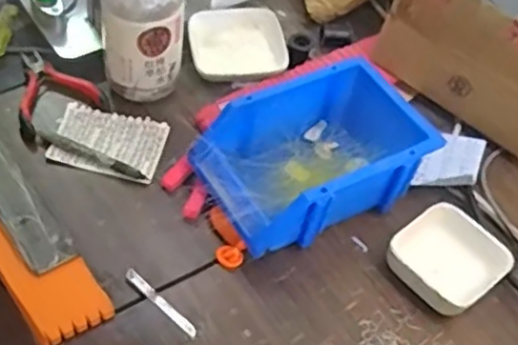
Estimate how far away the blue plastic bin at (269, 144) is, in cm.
59.0
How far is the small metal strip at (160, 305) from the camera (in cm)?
54.8
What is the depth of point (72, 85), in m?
0.66
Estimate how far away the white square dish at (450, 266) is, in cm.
56.3
